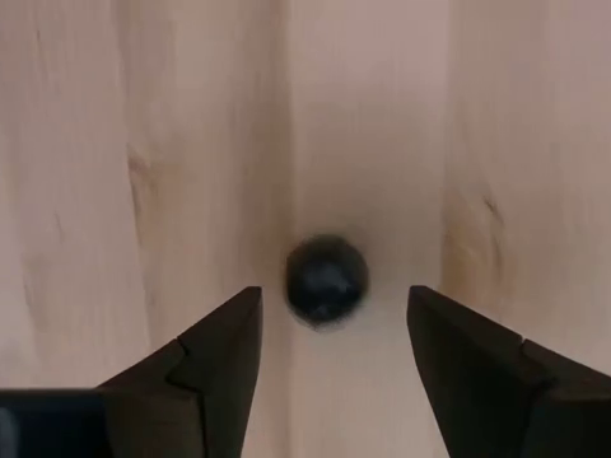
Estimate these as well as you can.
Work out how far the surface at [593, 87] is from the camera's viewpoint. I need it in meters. 0.095 meters
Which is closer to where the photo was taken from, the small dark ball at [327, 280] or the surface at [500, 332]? the surface at [500, 332]
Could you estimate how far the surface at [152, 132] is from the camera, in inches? 4.5 inches
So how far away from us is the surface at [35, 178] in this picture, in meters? 0.124 meters
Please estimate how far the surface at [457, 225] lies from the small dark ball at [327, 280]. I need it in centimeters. 3.7 centimeters
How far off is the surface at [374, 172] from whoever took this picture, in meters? 0.107 meters
